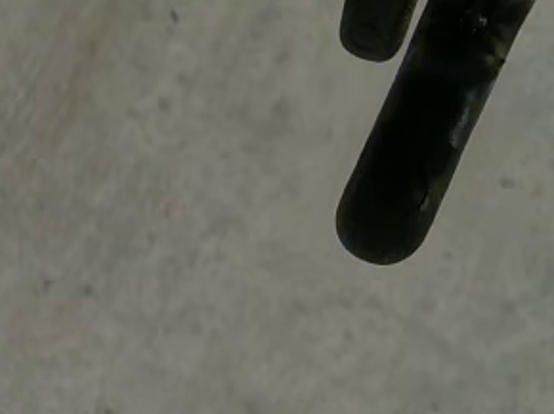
[INFO] the surface at (247, 289) depth from viewpoint (centimetres): 68.2
[INFO] depth reading for the surface at (379, 273) (centimetres): 68.2
[INFO] the surface at (222, 153) camera range (centimetres): 67.8
[INFO] depth of the surface at (425, 395) (centimetres): 68.3
[INFO] the surface at (235, 123) depth value (centimetres): 67.7
[INFO] distance camera to the surface at (106, 334) (centimetres): 68.5
[INFO] lens-to-surface at (319, 401) distance (centimetres): 68.4
